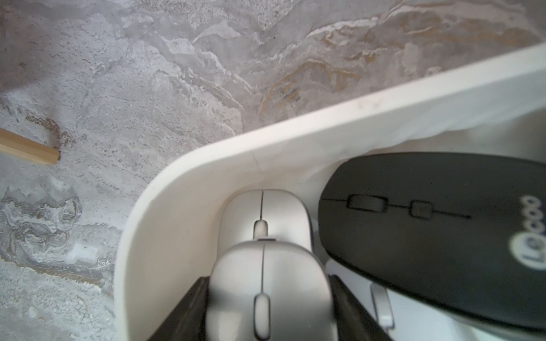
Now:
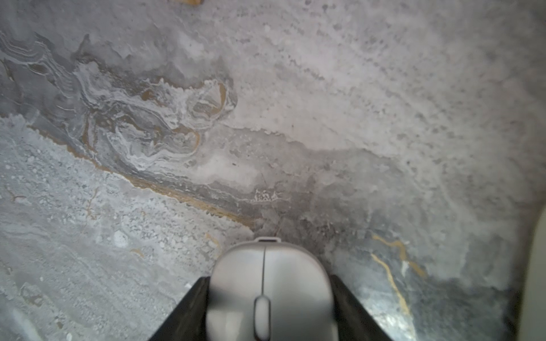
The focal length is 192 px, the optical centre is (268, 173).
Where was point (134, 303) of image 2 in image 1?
out of view
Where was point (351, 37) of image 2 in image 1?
[127, 164]
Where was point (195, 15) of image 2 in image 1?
[57, 166]
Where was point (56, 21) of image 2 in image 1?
out of view
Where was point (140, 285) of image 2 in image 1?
out of view
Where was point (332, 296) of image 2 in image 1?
on the gripper
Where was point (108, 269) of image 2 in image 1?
[27, 336]
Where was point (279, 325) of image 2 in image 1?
moved
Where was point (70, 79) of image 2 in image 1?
[1, 214]
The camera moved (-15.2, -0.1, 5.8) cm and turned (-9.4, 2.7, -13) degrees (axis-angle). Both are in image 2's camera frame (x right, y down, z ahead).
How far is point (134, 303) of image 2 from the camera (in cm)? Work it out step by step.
In image 1: out of view, so can't triangulate
Estimated depth: about 12.0 cm
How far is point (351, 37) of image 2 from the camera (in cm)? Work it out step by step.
In image 1: (127, 164)
Lens distortion: small, but non-square pixels can throw off triangulation
Estimated depth: about 8.6 cm
